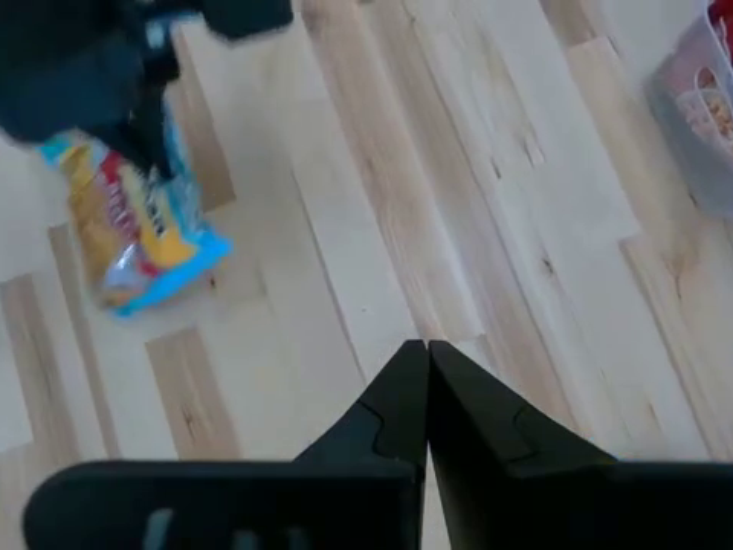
Depth estimate for the spot at pixel x=177, y=252, please. Answer in millimetres.
282 mm
Give me the direct distance from the spot at pixel x=261, y=86 to the spot at pixel x=597, y=74. Answer in millimetres.
251 mm
How far is the spot at pixel x=726, y=304 from where the picture was taken (millimetres)?
332 mm
the camera and the spot at pixel x=396, y=63 more than 300 mm apart? Answer yes or no.
Yes
